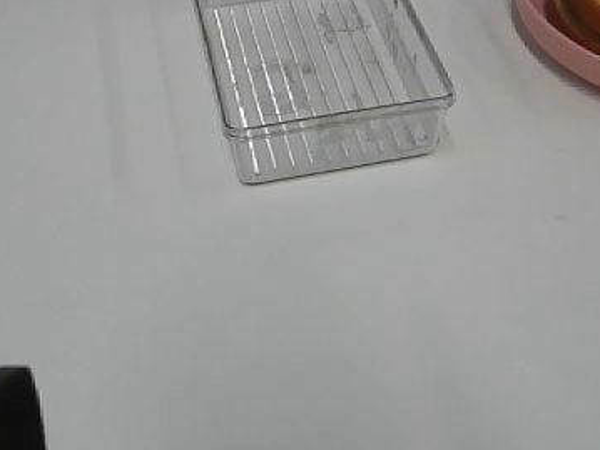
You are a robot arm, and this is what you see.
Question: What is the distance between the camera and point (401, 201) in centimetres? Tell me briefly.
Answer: Close to 47.0 cm.

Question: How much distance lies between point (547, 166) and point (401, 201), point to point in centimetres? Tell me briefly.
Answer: Close to 9.3 cm.

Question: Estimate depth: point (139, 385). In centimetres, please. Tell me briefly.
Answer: Point (139, 385) sits about 40.0 cm away.

